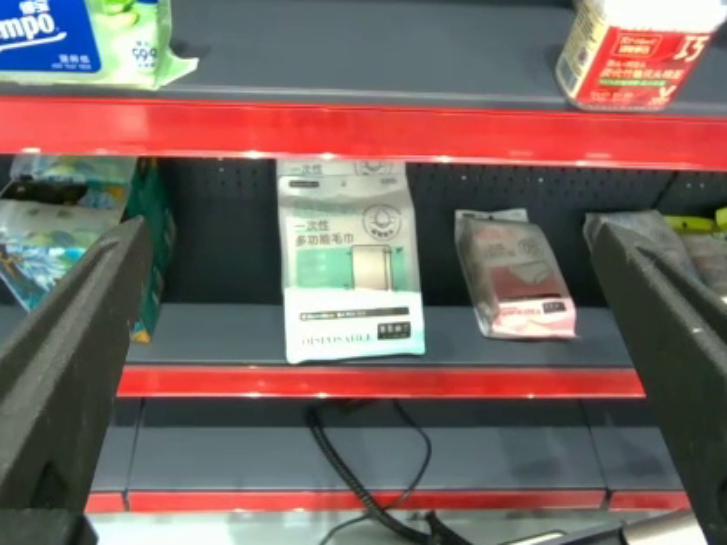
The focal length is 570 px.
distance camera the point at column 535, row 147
Somewhere near 41.9 cm.

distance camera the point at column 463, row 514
Somewhere near 110.7 cm.

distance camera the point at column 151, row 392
Somewhere near 70.5 cm.

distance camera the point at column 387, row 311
Somewhere near 71.7 cm.

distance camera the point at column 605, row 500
Somewhere near 108.9 cm.

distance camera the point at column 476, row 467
Somewhere near 107.6 cm.

